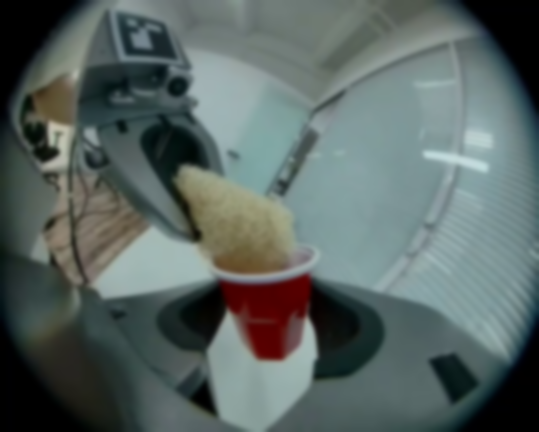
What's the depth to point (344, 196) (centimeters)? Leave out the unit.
57.6

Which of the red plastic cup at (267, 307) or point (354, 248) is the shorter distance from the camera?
red plastic cup at (267, 307)

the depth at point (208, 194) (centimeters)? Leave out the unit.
6.5

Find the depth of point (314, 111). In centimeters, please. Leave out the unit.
170.0

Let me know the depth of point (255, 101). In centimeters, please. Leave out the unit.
155.6

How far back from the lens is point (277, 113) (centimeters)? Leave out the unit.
166.5

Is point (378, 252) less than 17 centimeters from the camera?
No

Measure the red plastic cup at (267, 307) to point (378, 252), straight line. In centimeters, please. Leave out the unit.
45.3

